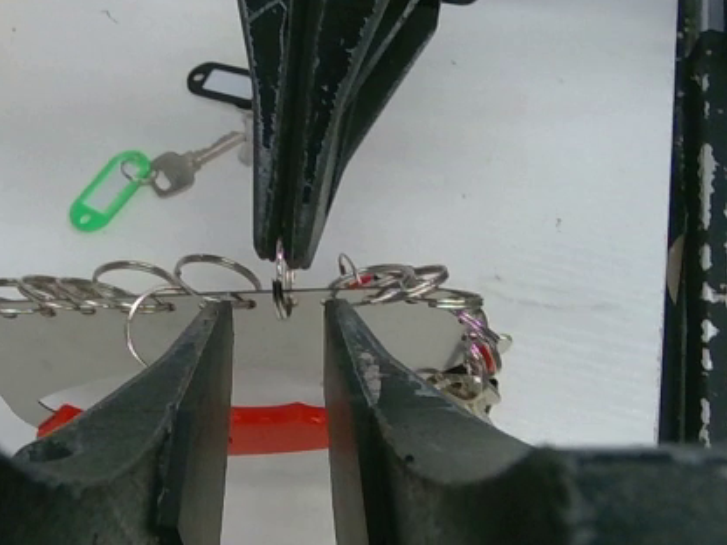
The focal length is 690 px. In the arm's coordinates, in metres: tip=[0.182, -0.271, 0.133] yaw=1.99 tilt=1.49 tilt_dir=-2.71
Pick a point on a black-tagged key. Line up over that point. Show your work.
Black-tagged key: pixel (219, 77)
Spot straight below the gripper: (306, 408)
Offset right in the picture ≈ -0.046 m
Offset up in the picture ≈ 0.199 m
Picture right, in the arm's axes = (cos(yaw), sin(yaw)) = (cos(1.99), sin(1.99)) = (-0.407, 0.913)
Picture up, in the arm's axes = (-sin(yaw), cos(yaw)) = (-0.913, -0.407)
Move = offset right · picture right + offset up · picture up = -0.046 · (-0.407, 0.913) + 0.199 · (-0.913, -0.407) = (-0.163, -0.123) m
New position = tip + move = (0.182, -0.271) + (-0.163, -0.123) = (0.019, -0.394) m
Length of the move = √((-0.163)² + (-0.123)²) = 0.204 m
Lined up to begin with (within 0.02 m)? 0.204 ≥ 0.02, so no
